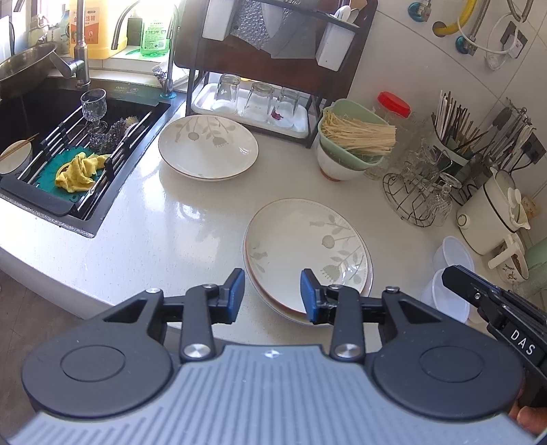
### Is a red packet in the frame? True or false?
false

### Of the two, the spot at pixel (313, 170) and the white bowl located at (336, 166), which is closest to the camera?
the white bowl located at (336, 166)

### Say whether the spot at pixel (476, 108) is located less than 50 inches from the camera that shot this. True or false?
true

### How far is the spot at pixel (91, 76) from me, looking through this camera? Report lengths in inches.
21.3 inches

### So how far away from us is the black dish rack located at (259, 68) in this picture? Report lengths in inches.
19.8 inches

